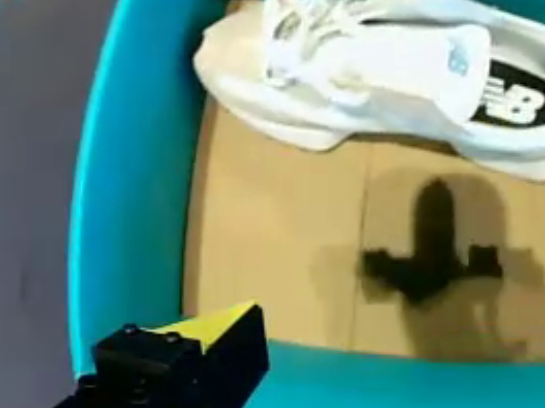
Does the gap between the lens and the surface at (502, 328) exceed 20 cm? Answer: Yes
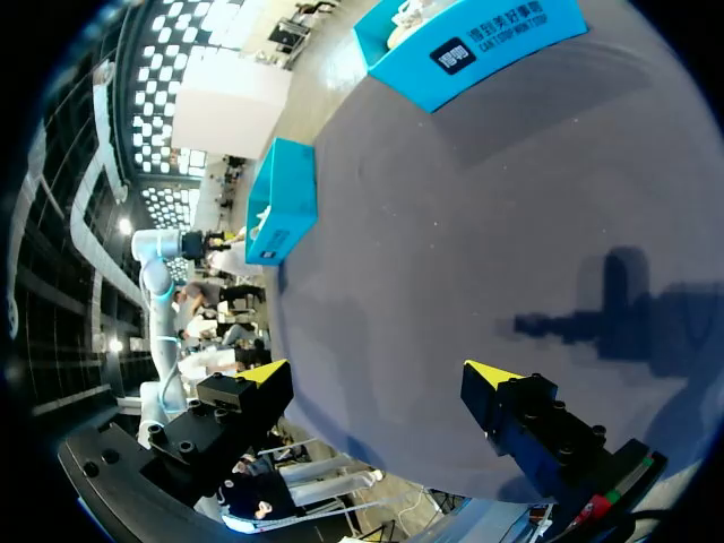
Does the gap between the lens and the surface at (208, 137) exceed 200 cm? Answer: Yes
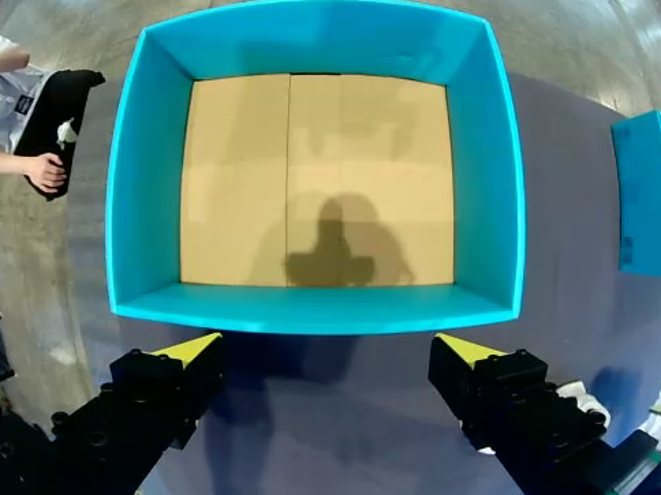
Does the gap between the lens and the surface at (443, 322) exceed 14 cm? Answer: Yes
